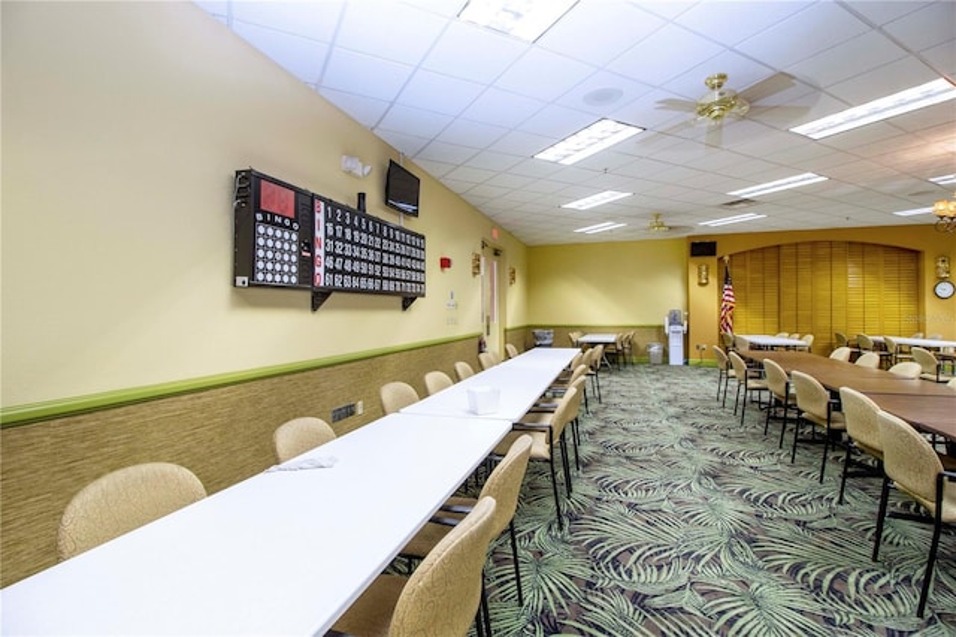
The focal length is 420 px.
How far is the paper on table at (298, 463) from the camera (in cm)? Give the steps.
Opposite edges: (271, 467), (337, 461)
True size ≈ 25.7 cm
Apparent size = √((337 − 271)² + (467 − 461)²) = 66 px
Depth = focal length × true size ÷ apparent size = 420 × 25.7 ÷ 66 = 163.5 cm
